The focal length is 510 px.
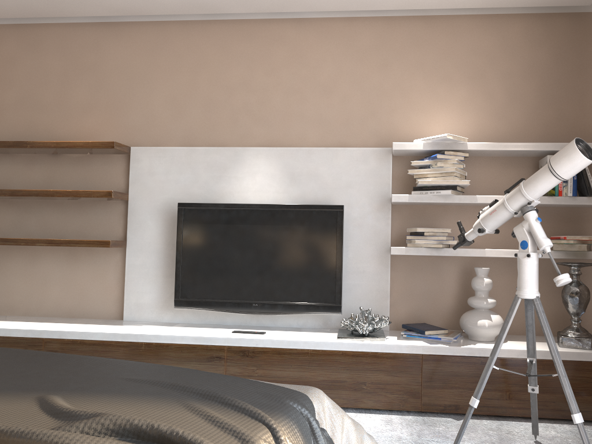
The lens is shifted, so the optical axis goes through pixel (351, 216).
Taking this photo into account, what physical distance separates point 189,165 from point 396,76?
60.5 inches

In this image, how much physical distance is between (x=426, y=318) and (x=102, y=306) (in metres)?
2.23

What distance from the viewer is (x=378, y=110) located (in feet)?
11.2

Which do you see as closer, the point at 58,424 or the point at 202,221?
the point at 58,424

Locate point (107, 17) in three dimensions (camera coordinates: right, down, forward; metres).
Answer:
(-1.75, -1.43, 3.65)

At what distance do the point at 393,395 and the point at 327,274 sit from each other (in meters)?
0.83

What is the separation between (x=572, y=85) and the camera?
3316 mm

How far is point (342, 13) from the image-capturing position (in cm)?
349

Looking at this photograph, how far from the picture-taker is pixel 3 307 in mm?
3610

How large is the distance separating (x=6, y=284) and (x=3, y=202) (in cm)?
59

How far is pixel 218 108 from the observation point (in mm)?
3534

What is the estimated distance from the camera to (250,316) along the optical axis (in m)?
3.39

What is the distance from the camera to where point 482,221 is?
2402 millimetres

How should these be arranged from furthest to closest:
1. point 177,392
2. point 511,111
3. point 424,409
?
point 511,111, point 424,409, point 177,392

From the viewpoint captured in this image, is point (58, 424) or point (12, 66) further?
point (12, 66)

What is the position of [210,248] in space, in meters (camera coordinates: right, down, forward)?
(-0.92, 0.21, 3.30)

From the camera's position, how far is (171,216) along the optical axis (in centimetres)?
348

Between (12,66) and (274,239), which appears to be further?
(12,66)

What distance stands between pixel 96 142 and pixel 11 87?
3.15ft

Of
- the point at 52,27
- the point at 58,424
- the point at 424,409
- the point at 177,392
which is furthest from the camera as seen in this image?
the point at 52,27

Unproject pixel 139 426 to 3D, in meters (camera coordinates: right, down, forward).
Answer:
(-0.36, 0.36, 0.87)

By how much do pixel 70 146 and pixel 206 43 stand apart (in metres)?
1.15

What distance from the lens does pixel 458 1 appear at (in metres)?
3.22
